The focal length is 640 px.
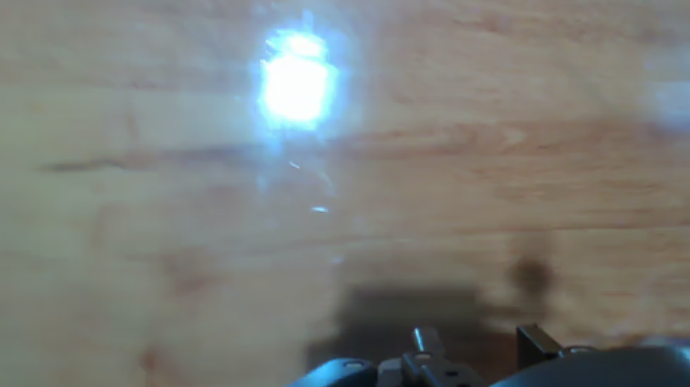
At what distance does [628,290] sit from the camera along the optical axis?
467 millimetres

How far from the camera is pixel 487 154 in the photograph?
1.501ft

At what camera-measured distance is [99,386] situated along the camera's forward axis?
0.45 m

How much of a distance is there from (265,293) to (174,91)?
0.15 meters

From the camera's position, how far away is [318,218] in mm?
454

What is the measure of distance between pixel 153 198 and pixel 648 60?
1.206 feet

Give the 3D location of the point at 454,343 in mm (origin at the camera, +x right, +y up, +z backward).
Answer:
(80, -110, -463)

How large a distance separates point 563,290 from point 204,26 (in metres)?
0.32

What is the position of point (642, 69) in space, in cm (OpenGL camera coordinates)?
(21.7, 9.0, -46.0)

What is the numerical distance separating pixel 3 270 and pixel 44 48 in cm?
15.3

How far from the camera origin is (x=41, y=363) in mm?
450

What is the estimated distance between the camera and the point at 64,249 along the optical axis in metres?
0.45

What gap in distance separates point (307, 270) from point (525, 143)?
0.18m

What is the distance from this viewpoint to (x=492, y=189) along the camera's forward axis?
459 millimetres

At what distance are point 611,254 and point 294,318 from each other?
0.24 meters

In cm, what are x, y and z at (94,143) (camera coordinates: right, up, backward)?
(-17.1, 3.4, -44.5)

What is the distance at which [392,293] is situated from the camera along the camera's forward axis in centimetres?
45.9

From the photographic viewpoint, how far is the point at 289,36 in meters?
0.45
